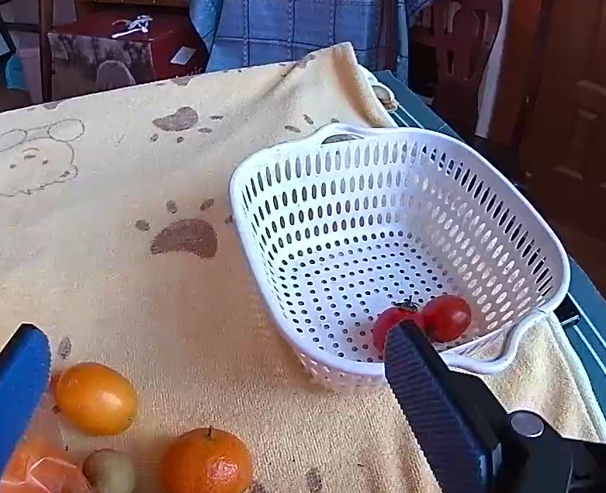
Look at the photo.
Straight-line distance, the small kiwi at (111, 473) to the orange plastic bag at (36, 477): 3.5 centimeters.
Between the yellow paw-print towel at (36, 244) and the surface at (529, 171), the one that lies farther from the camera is the surface at (529, 171).
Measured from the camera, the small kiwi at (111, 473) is 18.7 centimeters away.
